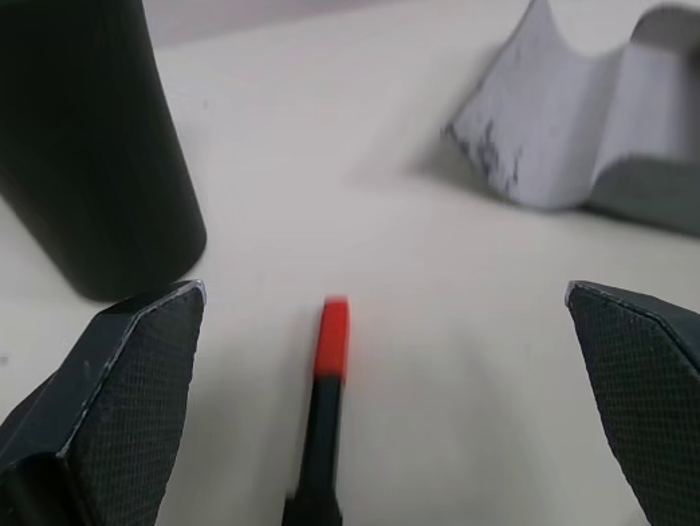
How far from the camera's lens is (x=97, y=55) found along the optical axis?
0.149m

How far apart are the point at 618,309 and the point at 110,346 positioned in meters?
0.077

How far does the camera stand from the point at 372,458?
149 mm

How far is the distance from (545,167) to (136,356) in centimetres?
21.8

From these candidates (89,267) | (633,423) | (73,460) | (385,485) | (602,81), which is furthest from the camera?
(602,81)

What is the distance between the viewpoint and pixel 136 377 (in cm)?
7.2

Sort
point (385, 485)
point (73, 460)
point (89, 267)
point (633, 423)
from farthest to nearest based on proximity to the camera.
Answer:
point (89, 267) > point (385, 485) > point (633, 423) > point (73, 460)

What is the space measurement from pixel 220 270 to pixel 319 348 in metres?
0.069

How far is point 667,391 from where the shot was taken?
7.3 centimetres

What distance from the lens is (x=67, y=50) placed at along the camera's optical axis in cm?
14.2

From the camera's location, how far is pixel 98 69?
152 mm

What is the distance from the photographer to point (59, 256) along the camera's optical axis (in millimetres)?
196

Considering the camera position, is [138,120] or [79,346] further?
[138,120]

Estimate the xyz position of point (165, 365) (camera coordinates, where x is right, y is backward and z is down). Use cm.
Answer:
(-2.9, -8.3, 1.6)

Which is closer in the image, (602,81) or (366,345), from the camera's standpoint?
(366,345)

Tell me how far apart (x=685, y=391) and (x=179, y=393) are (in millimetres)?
75

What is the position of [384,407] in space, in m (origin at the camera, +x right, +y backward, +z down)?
(0.010, -0.161, 0.044)

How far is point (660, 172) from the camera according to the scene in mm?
190

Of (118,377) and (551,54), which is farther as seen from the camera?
(551,54)

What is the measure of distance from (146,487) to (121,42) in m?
0.133

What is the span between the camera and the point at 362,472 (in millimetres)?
146

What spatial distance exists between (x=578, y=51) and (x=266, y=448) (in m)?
0.305

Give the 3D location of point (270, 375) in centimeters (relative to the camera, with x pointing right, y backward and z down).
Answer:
(-2.6, -17.3, 3.7)
